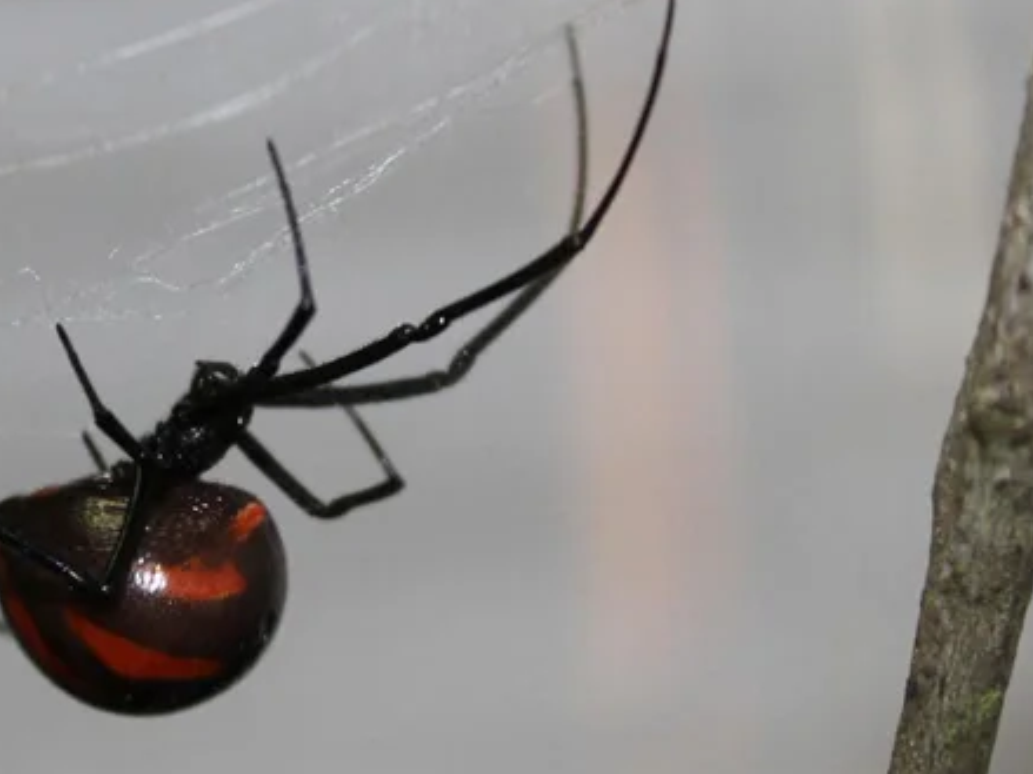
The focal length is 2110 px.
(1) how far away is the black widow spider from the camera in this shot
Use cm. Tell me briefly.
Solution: Maybe 6.9 cm.
